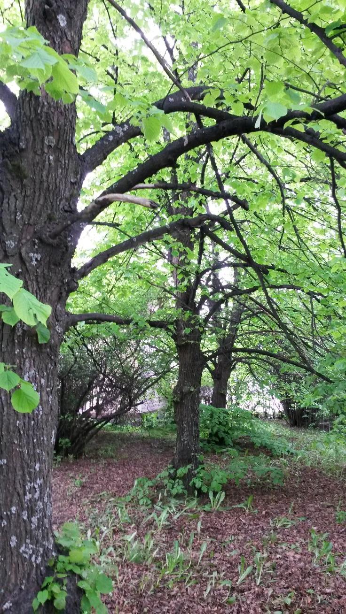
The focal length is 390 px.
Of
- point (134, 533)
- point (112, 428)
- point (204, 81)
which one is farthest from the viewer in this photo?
point (112, 428)

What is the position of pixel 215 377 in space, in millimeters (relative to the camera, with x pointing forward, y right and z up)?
(10086, 1094, -1807)

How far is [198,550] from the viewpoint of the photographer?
4.17 meters

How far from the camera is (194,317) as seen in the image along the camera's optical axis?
5965 millimetres

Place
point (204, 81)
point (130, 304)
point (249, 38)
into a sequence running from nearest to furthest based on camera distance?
point (249, 38), point (204, 81), point (130, 304)

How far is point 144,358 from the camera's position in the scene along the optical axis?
795 centimetres

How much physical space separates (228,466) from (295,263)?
3.27 m

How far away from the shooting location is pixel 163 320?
649 centimetres

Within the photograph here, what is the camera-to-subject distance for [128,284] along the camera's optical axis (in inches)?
273

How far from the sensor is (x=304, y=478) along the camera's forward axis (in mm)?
6828

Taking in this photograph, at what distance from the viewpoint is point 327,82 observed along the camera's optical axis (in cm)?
236

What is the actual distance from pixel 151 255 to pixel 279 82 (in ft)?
15.7

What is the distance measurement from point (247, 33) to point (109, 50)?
3.19 m

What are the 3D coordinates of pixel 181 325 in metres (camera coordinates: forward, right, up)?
(6.21, 0.14, -0.29)

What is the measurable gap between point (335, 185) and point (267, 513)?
4261 millimetres

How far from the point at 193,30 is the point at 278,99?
3826 millimetres

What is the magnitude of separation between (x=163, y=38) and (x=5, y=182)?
6.55ft

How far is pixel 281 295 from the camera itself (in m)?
6.02

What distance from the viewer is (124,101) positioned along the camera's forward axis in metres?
2.27

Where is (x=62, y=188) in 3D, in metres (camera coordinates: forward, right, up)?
(2.55, -0.72, 0.77)

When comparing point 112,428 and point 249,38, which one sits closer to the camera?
point 249,38

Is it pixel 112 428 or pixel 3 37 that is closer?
pixel 3 37

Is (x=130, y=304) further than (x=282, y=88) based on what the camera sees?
Yes
